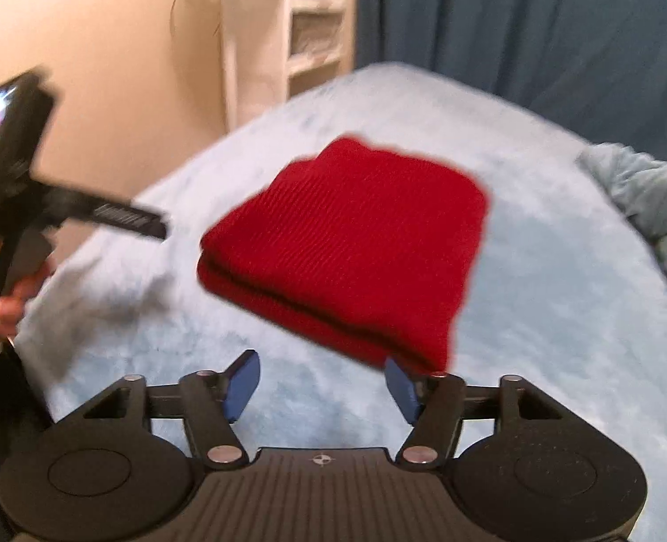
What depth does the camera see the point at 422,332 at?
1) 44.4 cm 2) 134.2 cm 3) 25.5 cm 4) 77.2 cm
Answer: 3
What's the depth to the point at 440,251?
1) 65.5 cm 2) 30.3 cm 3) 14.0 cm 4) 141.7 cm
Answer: 2
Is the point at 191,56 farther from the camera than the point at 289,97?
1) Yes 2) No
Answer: 2
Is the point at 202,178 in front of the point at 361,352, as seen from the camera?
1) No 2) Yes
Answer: 1
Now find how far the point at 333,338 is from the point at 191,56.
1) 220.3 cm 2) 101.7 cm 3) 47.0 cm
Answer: 2
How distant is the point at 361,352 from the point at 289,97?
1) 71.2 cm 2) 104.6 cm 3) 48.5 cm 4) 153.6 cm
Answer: 2
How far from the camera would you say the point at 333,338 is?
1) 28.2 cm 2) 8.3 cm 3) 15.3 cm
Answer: 1
